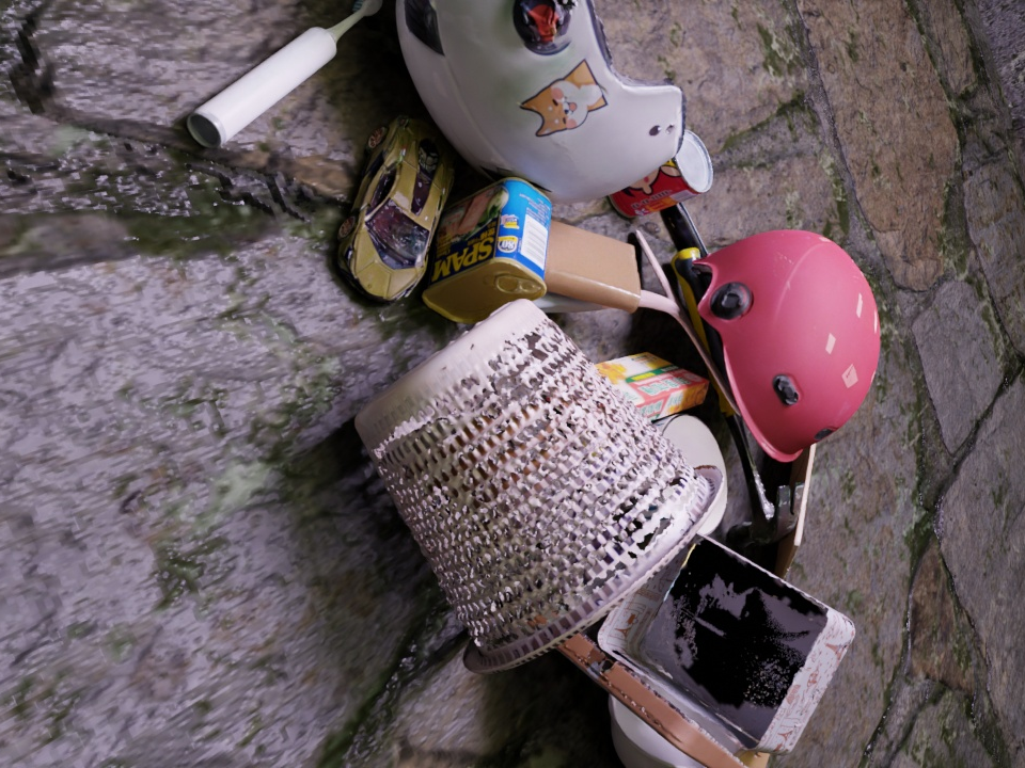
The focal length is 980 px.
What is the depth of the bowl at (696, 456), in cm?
93.1
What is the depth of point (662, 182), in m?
0.968
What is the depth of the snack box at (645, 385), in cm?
90.7
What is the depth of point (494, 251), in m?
0.747
